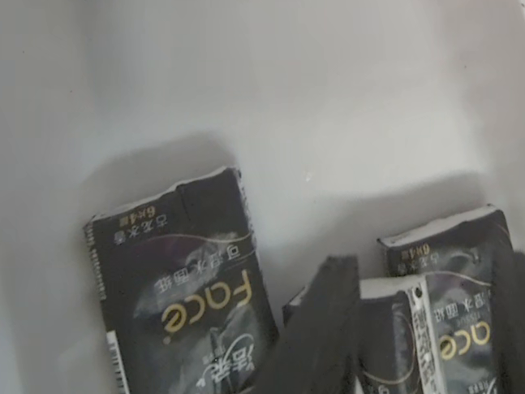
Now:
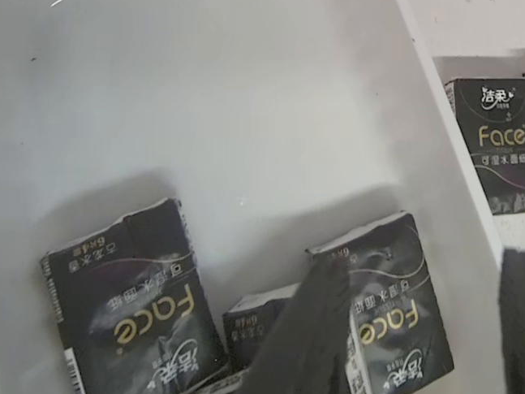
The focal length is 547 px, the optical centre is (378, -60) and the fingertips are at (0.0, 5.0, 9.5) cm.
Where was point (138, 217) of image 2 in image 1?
[193, 187]
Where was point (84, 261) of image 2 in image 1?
[132, 232]
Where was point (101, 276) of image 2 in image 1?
[149, 252]
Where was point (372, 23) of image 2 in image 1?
out of view
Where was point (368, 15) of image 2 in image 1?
out of view
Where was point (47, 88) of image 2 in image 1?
[98, 32]
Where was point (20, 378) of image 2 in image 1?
[58, 360]
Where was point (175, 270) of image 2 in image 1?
[232, 253]
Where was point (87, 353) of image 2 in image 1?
[131, 340]
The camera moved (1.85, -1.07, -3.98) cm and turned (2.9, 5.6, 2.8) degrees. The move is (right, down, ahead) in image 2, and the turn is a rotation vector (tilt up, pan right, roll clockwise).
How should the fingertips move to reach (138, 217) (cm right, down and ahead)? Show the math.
Match in image 1: (193, 187)
Lens distortion: small, but non-square pixels can throw off triangulation
Estimated depth ≈ 22.0 cm
Right of the camera ≈ -9.7 cm
Down from the camera ≈ 10.4 cm
Offset = (right, down, depth) − fingertips = (-9.7, 10.4, 22.0) − (0.0, 5.0, 9.5) = (-9.7, 5.4, 12.5) cm
Between the fingers? no
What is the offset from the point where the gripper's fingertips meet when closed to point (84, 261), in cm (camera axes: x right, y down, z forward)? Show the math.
Match in image 1: (132, 232)
Lens distortion: small, but non-square pixels can throw off triangulation
Estimated depth ≈ 21.1 cm
Right of the camera ≈ -11.4 cm
Down from the camera ≈ 11.6 cm
Offset = (right, down, depth) − fingertips = (-11.4, 11.6, 21.1) − (0.0, 5.0, 9.5) = (-11.4, 6.6, 11.6) cm
Between the fingers? no
